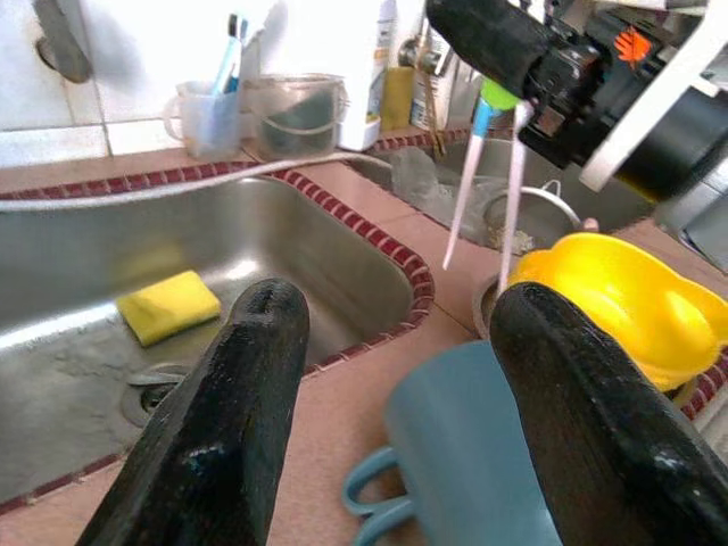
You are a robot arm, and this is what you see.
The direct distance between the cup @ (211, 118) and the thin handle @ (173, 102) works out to 2.4 inches.
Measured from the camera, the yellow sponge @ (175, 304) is 20.4 inches away.
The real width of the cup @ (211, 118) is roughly 3.6 inches.
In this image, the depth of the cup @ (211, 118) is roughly 20.4 inches.
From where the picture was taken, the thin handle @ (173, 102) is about 21.1 inches away.
